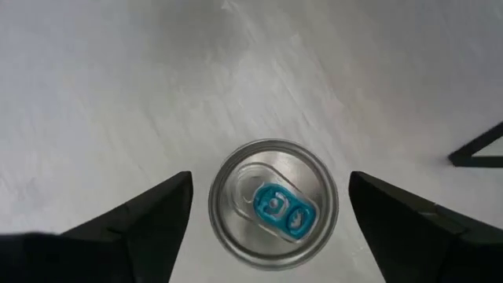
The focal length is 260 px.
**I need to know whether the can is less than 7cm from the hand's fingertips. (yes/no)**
No

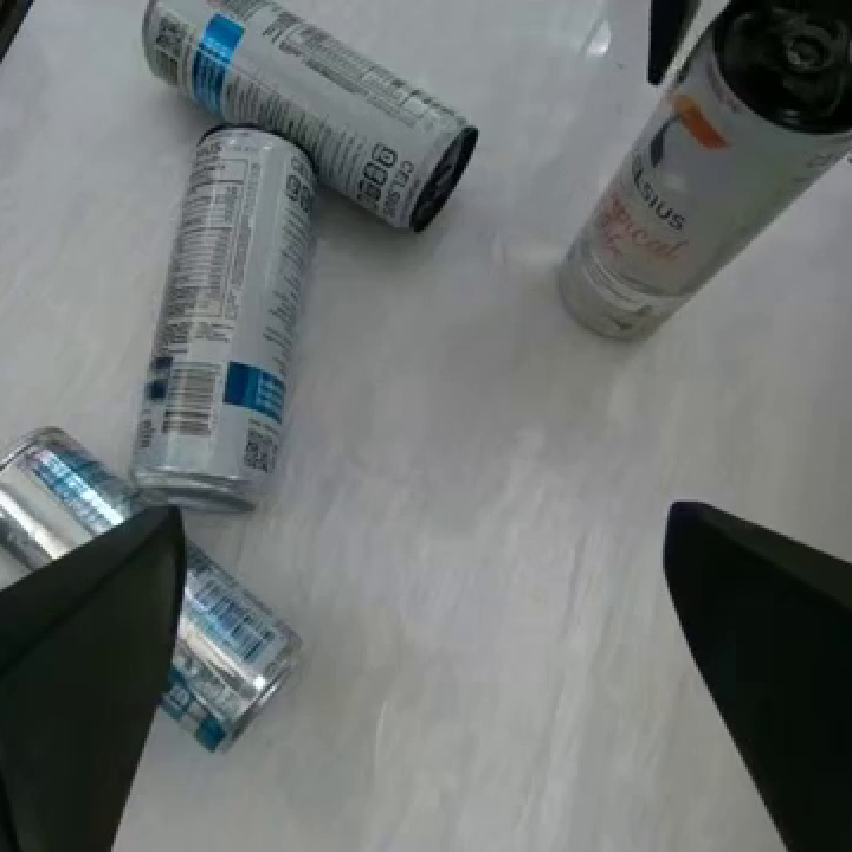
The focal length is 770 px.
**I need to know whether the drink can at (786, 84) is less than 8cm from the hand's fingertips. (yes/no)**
No

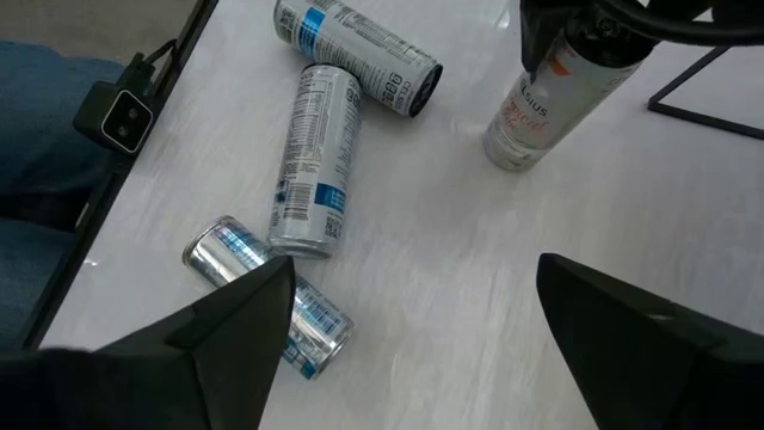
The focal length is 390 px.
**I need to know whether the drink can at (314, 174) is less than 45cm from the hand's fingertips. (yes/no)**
Yes

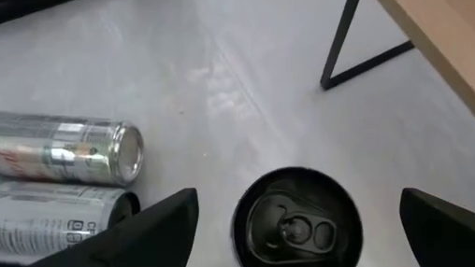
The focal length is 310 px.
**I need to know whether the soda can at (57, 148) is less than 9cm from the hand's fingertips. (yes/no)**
No

